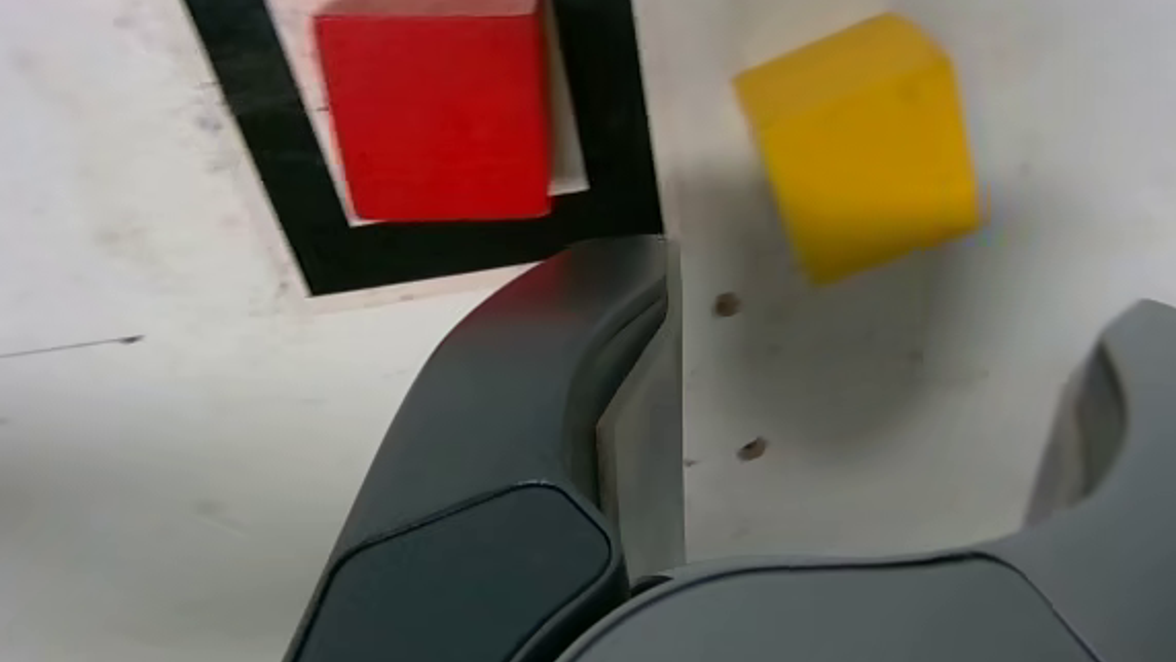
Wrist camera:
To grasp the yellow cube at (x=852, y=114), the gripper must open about 1.6 inches.
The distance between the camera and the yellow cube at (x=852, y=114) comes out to 6.3 inches.
